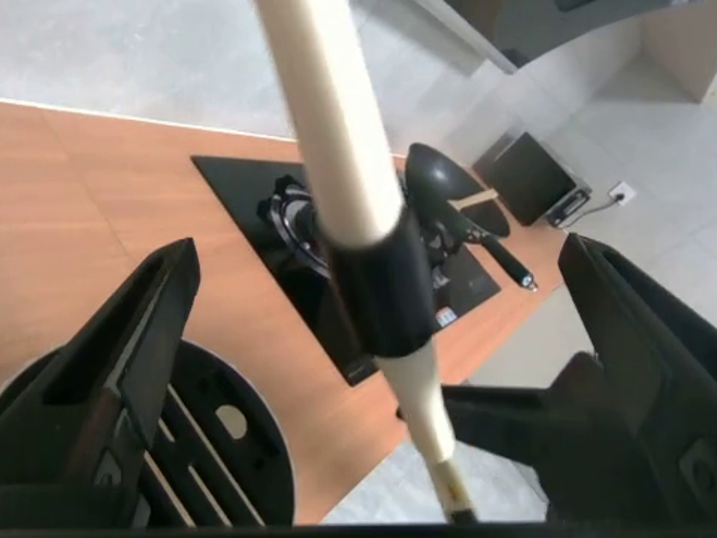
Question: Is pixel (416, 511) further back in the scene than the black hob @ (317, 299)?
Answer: yes

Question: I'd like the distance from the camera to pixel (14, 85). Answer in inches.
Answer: 22.6 in

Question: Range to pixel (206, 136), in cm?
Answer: 82.5 cm

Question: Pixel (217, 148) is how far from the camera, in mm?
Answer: 820 mm

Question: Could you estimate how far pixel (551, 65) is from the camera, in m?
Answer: 1.445 m

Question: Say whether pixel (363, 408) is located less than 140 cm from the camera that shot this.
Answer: yes

